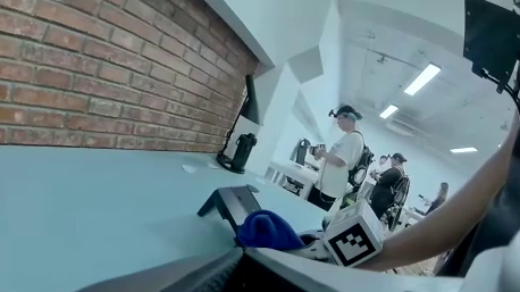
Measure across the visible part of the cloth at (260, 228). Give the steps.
Actual size ≈ 10.4 cm
Opposite edges: (240, 227), (294, 232)
Size in pixels = sqrt((294 - 240)^2 + (232 - 227)^2) = 54 px
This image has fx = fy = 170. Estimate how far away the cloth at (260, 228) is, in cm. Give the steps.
Distance from the camera = focal length * actual size / size in pixels = 170 * 10.4 / 54 = 32.7 cm
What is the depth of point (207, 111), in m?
0.898
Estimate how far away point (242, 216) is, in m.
0.373
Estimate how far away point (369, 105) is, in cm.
469.5
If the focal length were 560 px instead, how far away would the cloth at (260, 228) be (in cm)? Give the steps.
Distance from the camera = focal length * actual size / size in pixels = 560 * 10.4 / 54 = 107.9 cm
